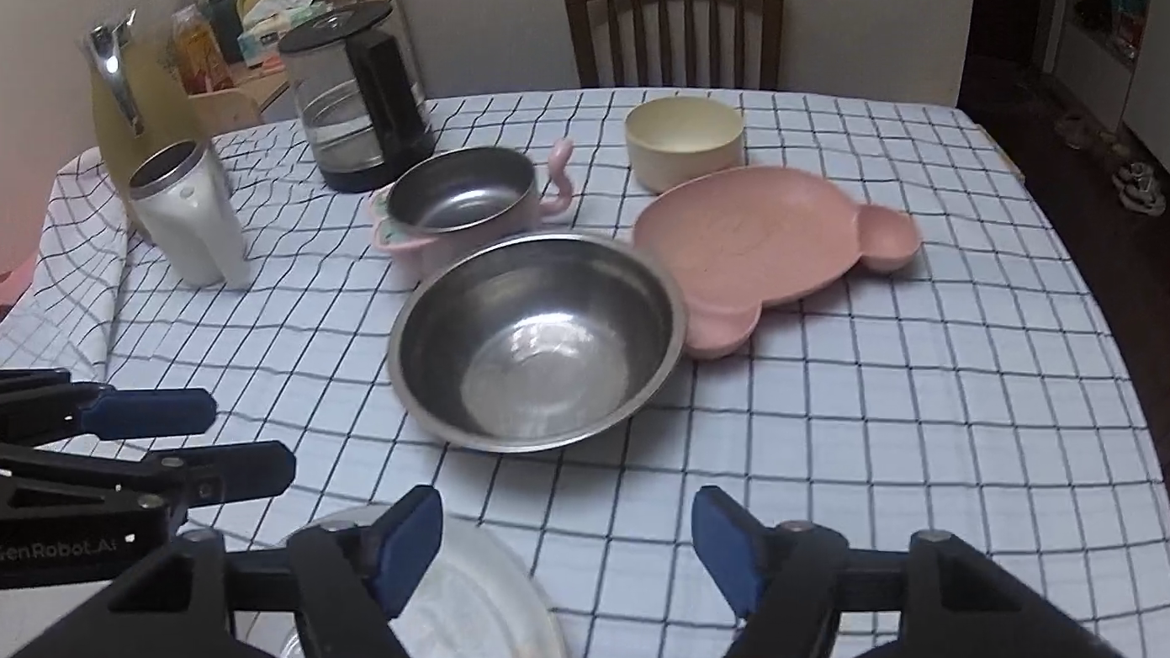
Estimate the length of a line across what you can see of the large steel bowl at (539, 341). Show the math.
Physical span ≈ 18.6 cm
Opposite edges: (397, 396), (677, 289)
Span in the image = √((677 - 397)² + (396 - 289)²) = 300 px
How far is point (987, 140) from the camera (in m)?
0.57
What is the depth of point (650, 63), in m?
1.26
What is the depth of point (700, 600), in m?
0.31
